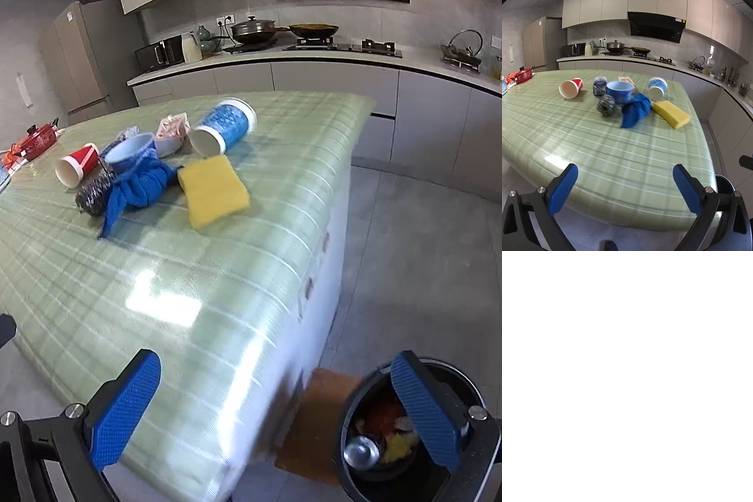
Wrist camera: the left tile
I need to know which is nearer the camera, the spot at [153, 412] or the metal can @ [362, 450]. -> spot at [153, 412]
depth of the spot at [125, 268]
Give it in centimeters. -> 26.5
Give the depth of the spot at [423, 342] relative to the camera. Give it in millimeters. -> 925
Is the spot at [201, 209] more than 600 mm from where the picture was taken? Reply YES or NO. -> NO
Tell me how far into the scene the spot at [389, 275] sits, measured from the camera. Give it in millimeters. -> 1166
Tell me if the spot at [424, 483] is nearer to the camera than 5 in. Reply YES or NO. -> NO
